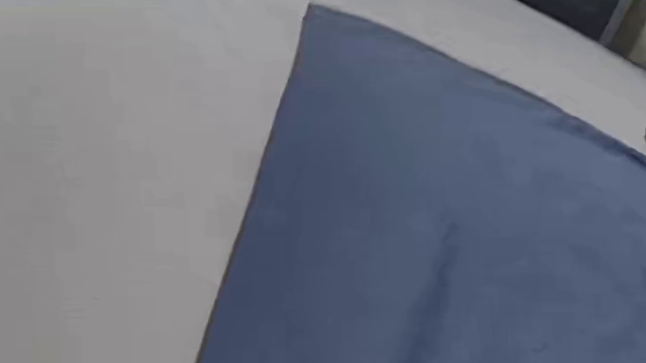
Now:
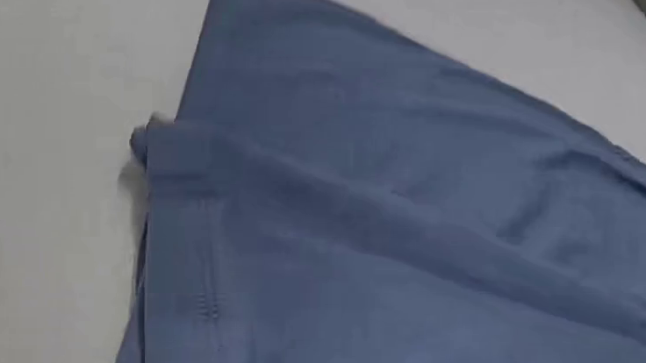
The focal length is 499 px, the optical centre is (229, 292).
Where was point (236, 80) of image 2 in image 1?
[327, 158]
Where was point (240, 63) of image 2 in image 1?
[328, 142]
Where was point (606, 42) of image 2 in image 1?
[633, 113]
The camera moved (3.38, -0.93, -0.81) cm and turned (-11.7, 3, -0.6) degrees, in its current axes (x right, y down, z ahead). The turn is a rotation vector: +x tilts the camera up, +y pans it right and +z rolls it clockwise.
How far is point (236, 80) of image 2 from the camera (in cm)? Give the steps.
In image 1: (327, 158)
Lens distortion: too large to triangulate
Depth ~ 23.0 cm
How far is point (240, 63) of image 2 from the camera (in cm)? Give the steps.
In image 1: (328, 142)
Lens distortion: too large to triangulate
Depth ~ 23.6 cm
